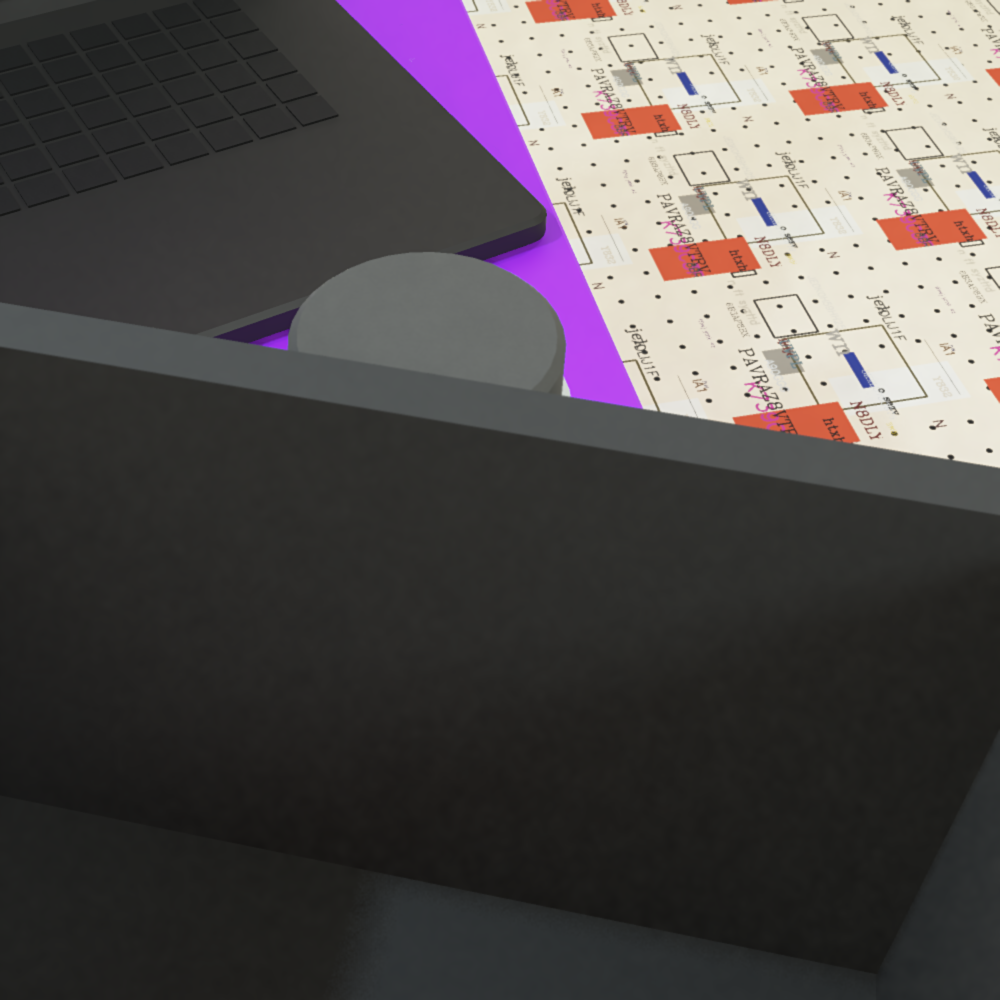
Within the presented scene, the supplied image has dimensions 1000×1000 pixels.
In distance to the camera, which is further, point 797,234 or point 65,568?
point 797,234

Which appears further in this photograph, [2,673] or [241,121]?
[241,121]

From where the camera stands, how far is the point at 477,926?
14.76 inches

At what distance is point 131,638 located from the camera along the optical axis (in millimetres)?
328

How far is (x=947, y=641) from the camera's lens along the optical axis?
274 millimetres

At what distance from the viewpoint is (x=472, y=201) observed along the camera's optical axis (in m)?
0.569

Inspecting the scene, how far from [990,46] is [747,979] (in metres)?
1.769

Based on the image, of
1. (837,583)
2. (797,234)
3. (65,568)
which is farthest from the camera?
(797,234)

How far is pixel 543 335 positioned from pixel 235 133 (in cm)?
32.8

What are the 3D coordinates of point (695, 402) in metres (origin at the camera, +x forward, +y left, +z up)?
(1.425, -0.188, 0.094)

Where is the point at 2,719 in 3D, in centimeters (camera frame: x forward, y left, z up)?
(36.6, 12.3, -5.4)

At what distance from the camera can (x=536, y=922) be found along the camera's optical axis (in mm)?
376

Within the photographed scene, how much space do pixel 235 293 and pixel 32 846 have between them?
0.218 meters

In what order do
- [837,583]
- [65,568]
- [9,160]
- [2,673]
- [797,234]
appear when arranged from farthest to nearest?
[797,234]
[9,160]
[2,673]
[65,568]
[837,583]

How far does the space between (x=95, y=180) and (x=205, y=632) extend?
304 mm

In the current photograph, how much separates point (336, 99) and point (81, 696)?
0.339 m

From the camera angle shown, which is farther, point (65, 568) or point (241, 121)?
point (241, 121)

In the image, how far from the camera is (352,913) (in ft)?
1.234

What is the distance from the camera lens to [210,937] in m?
0.370

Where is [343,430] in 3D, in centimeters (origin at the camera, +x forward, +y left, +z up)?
(26.6, 2.8, 1.2)

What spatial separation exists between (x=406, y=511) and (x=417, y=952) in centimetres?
14.3

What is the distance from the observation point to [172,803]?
1.245 feet

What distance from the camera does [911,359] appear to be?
4.851 feet
